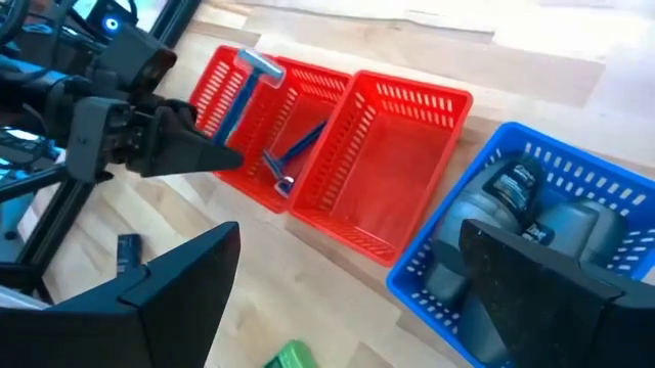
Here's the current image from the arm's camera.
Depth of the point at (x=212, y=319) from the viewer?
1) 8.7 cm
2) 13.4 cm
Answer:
1
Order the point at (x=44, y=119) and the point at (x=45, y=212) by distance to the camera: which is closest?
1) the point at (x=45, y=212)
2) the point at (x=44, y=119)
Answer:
2
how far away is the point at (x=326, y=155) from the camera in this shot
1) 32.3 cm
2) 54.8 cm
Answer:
1
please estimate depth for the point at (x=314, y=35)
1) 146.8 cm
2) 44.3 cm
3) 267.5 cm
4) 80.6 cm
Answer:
2
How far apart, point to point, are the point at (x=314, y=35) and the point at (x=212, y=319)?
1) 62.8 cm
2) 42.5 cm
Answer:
2
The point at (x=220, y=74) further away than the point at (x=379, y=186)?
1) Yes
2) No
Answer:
1
